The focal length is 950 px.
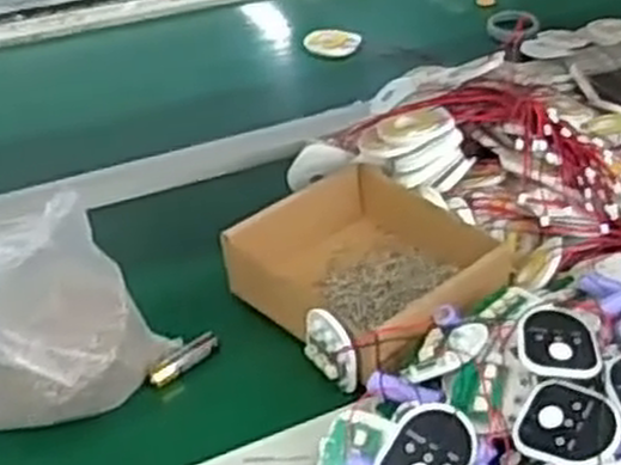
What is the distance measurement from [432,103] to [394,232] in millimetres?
107

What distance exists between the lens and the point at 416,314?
0.617 metres

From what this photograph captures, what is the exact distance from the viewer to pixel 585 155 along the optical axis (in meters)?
0.681

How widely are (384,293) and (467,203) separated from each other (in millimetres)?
88

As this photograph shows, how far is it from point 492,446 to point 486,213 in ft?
0.671

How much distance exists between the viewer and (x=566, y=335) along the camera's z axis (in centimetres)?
56.1

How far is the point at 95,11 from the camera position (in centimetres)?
111.6

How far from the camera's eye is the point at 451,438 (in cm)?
54.0

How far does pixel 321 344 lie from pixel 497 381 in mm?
122

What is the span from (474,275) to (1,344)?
285 millimetres

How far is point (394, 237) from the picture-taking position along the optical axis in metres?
0.749

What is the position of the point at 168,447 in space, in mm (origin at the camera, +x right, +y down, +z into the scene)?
(-84, 136, 655)

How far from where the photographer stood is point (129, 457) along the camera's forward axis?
25.70 inches

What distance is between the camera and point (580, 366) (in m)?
0.540

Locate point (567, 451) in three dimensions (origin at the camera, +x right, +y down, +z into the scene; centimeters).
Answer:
(13.9, 12.0, 50.7)

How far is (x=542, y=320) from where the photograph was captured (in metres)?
0.574

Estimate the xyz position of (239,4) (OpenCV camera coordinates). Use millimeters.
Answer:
(-76, -263, 1122)
